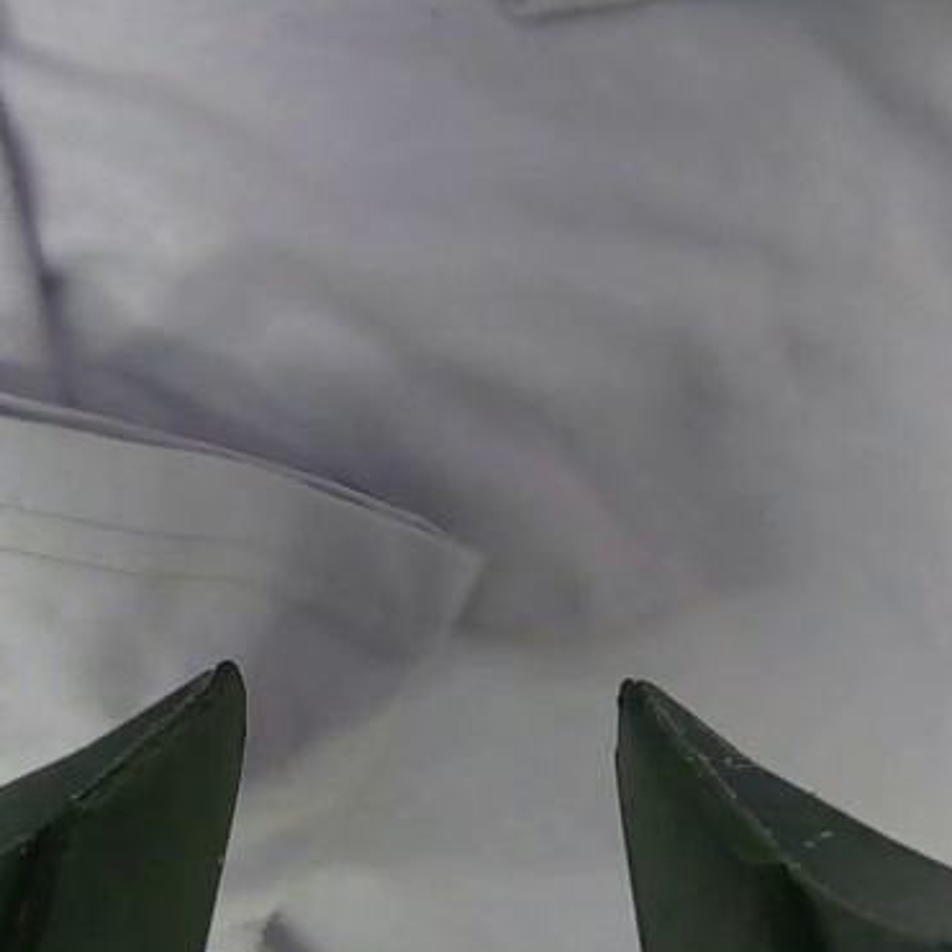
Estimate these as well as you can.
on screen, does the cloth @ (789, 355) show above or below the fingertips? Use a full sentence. The cloth @ (789, 355) appears above the fingertips in the photo.
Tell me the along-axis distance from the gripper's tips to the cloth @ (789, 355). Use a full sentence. Ignoring sideways offset, the cloth @ (789, 355) is ahead of the fingertips along the tool axis by 5.7 centimeters.
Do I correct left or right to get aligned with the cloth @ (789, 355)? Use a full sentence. Measured against the claw, the cloth @ (789, 355) lies right.
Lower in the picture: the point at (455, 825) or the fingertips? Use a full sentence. In the picture, the point at (455, 825) appears lower than the fingertips.
